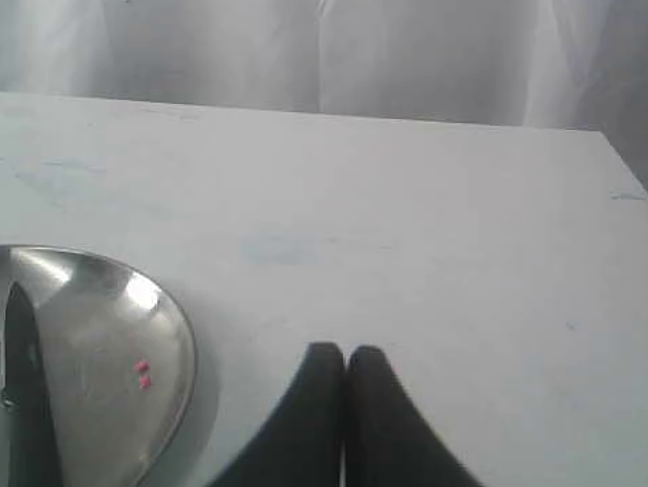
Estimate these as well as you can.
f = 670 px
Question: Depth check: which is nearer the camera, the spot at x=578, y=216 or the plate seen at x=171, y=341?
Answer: the plate seen at x=171, y=341

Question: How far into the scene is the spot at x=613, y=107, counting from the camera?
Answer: approx. 75.2 centimeters

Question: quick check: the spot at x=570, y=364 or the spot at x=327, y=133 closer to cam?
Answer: the spot at x=570, y=364

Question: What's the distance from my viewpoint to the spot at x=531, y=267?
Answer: approx. 49.7 centimeters

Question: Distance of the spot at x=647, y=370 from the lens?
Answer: approx. 40.3 centimeters

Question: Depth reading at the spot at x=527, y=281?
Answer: approx. 48.3 centimeters

